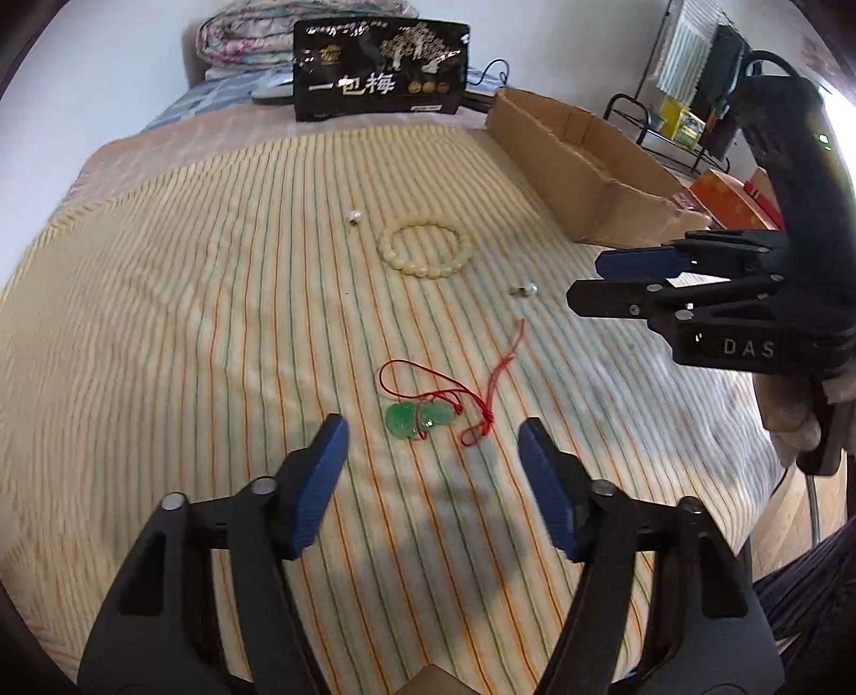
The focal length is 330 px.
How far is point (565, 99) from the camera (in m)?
1.546
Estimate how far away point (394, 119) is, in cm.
35.1
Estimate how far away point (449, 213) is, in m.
0.231
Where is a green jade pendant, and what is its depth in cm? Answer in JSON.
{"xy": [435, 414], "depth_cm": 14.4}
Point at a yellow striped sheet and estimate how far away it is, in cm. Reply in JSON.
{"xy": [185, 324], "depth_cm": 14.7}
